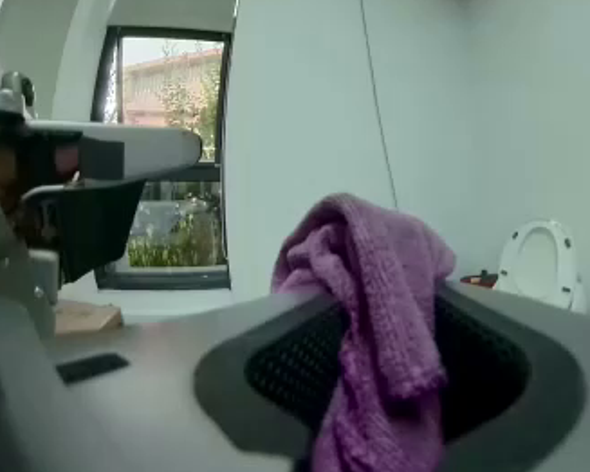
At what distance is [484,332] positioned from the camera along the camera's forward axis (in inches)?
2.65

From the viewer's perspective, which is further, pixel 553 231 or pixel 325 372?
pixel 553 231

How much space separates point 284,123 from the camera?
123.5 centimetres

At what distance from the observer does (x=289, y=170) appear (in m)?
1.282

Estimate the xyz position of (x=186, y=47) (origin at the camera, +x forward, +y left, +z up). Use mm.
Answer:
(1314, 672, 966)

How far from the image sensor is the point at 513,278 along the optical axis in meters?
0.991

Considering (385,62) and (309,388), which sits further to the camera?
(385,62)

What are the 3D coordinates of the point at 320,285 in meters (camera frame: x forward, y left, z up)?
(0.108, -0.009, -0.019)

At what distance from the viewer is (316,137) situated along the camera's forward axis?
1.271 metres

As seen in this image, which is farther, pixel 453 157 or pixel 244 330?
pixel 453 157

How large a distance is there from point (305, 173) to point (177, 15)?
3.701 feet

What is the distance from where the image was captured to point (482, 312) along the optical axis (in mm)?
72

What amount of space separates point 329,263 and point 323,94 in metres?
1.329

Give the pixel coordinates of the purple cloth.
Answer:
(376,411)

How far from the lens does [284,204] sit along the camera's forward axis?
131.0 cm

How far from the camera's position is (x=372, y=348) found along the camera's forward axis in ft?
0.302

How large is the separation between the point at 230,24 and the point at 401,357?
169.5 centimetres

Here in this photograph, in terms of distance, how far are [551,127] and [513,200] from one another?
501mm
